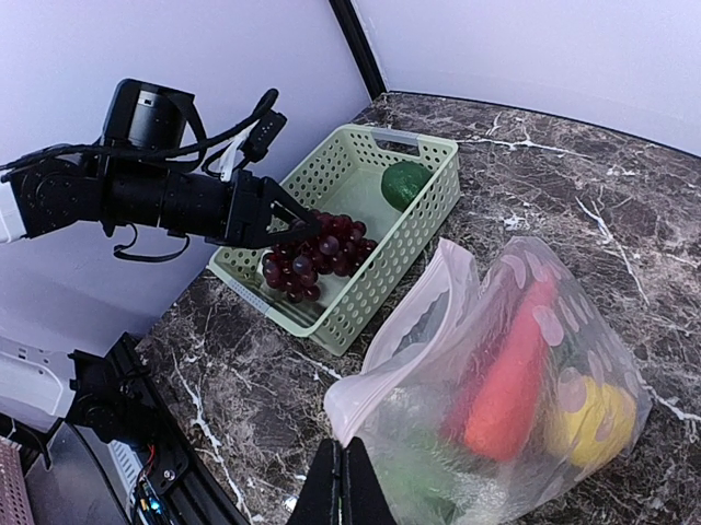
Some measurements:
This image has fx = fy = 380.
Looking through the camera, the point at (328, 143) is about 544 mm away.
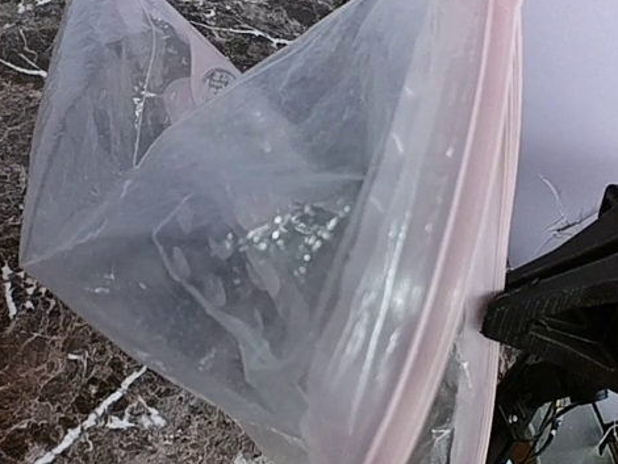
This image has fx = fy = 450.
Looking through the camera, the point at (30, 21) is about 360 mm away.
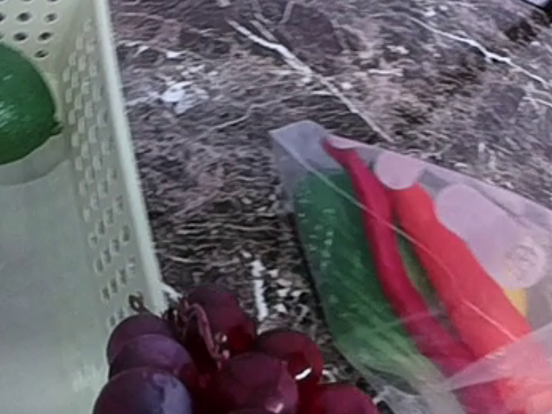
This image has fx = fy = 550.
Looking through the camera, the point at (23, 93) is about 247 mm away.
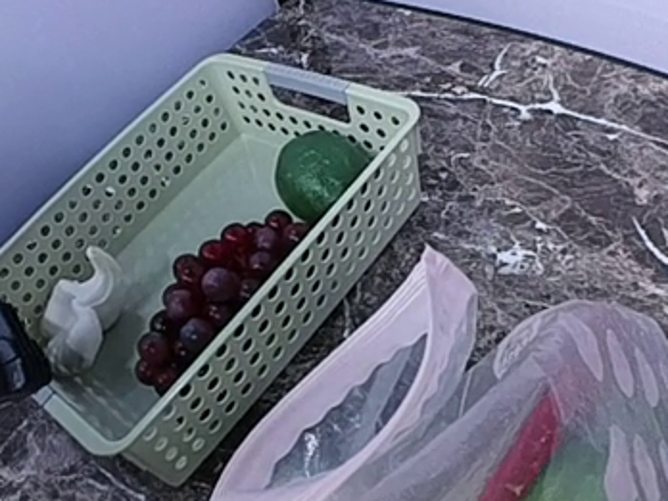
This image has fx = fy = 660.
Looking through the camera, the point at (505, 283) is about 425 mm away.
